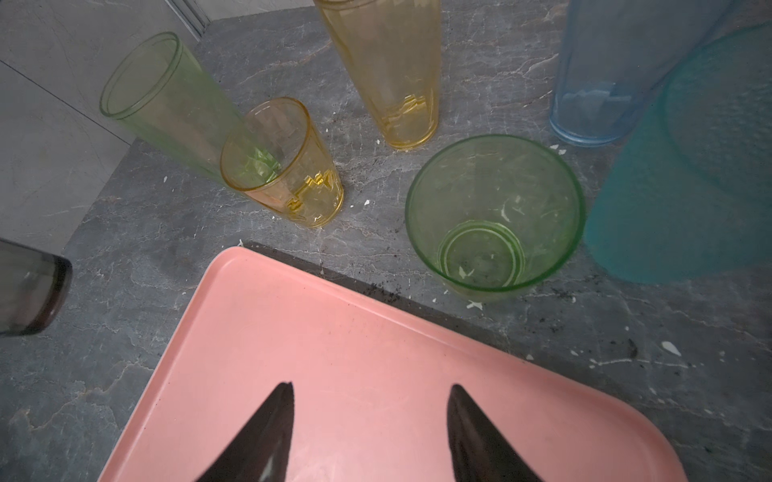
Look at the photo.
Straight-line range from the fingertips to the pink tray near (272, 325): 19 cm.
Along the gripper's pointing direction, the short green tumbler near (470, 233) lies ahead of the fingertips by 14 cm.
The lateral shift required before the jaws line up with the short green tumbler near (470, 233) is 9 cm right.
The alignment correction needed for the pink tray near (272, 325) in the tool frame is 9 cm left and 9 cm down.
